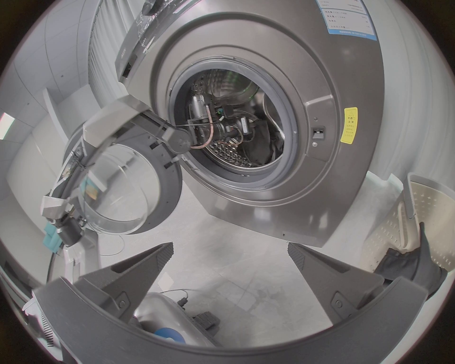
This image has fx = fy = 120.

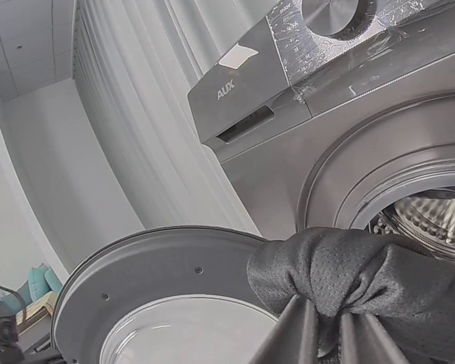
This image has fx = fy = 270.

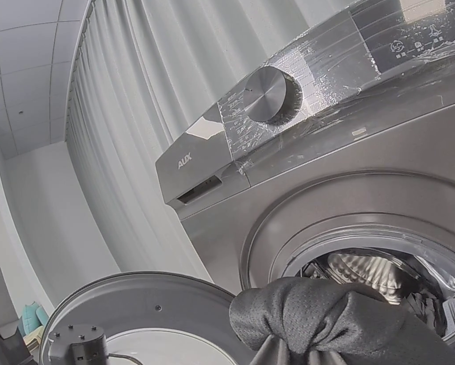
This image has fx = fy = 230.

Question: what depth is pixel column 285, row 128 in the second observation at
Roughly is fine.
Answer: 12 inches.

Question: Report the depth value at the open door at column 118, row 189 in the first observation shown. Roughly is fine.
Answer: 13 inches.

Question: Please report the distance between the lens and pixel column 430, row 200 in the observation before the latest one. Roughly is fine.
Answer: 19 inches.

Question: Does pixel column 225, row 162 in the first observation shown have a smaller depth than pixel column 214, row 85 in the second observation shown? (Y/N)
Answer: N.

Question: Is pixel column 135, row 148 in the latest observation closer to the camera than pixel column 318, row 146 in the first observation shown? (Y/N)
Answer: N.

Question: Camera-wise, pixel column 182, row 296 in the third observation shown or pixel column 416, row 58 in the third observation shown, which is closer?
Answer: Pixel column 416, row 58 in the third observation shown.

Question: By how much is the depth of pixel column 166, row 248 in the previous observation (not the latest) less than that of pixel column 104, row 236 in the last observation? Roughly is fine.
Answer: 130 inches.

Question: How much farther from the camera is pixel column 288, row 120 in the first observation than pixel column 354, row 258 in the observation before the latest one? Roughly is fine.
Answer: 4 inches.

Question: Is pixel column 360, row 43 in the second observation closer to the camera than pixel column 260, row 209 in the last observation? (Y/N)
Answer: Y.

